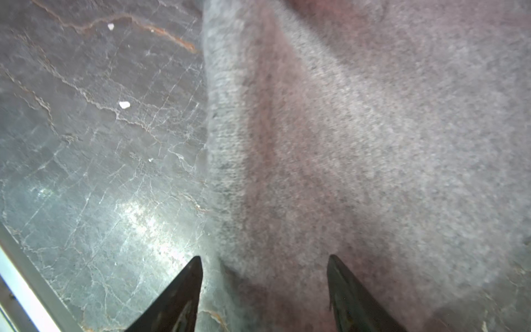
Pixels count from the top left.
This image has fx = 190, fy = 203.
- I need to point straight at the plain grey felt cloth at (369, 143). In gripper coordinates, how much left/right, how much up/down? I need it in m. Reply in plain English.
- To line the gripper up with the plain grey felt cloth at (369, 143) in its own frame, it should move 0.076 meters to the right and 0.040 meters up.
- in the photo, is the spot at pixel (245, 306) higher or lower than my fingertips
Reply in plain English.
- The spot at pixel (245, 306) is lower in the photo.
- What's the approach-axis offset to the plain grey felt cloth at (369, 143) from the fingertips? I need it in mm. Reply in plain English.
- Measured along the approach axis, the fingertips are short of the plain grey felt cloth at (369, 143) by 65 millimeters.
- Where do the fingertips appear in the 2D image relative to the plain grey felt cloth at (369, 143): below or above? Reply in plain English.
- In the 2D image, the fingertips are below the plain grey felt cloth at (369, 143).
